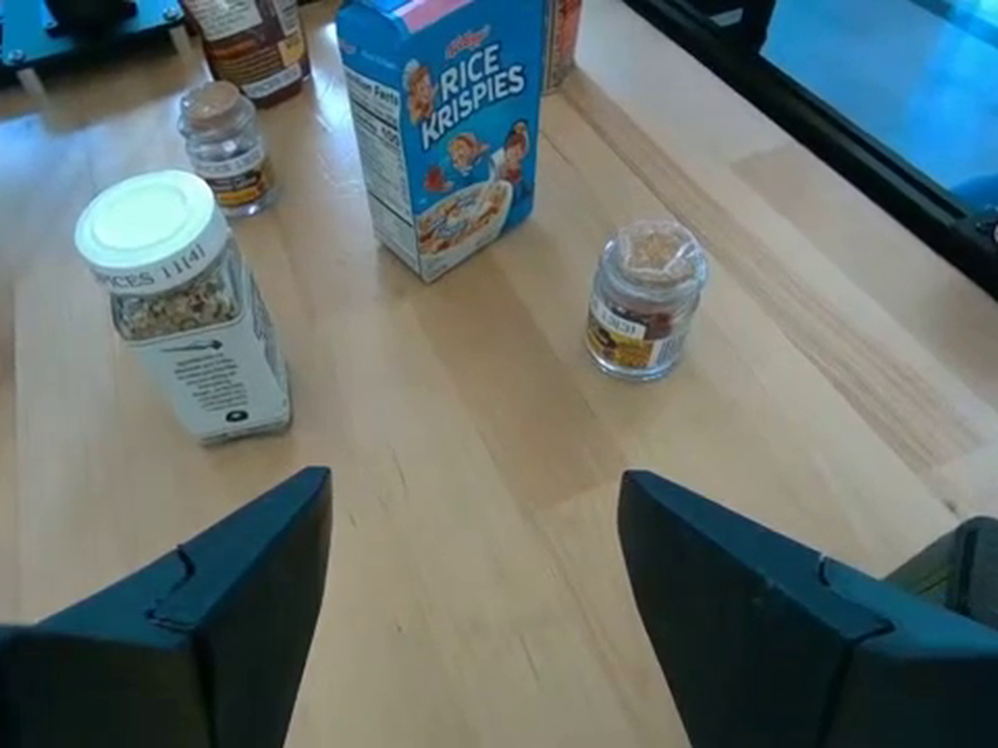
Imagine showing someone this image flipped left-to-right; which object would they see farther right, the small spice jar near <651, 271> or the white-capped spice jar near <159, 248>?
Answer: The white-capped spice jar
Turned upside down, would this picture show the small spice jar near <651, 271> on the gripper's right?
Answer: No
